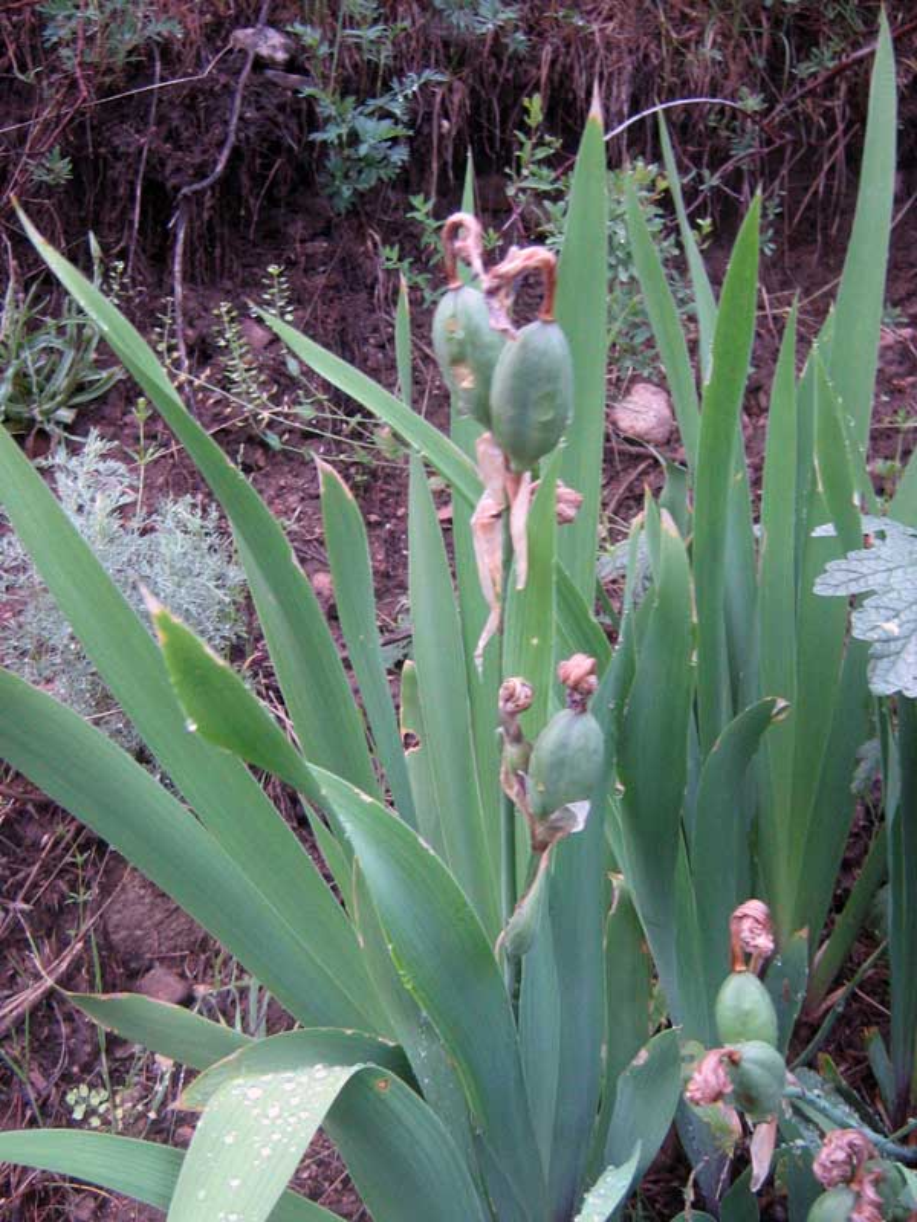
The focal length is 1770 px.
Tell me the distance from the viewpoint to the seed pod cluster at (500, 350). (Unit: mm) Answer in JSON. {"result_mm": 632}
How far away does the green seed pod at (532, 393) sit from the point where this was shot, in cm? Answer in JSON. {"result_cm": 61}
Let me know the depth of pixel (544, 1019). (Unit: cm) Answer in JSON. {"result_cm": 82}
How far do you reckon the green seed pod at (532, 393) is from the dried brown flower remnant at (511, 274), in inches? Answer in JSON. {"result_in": 2}
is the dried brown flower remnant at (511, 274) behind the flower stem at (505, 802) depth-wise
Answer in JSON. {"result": false}
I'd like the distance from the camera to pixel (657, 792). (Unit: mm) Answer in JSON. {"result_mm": 821}
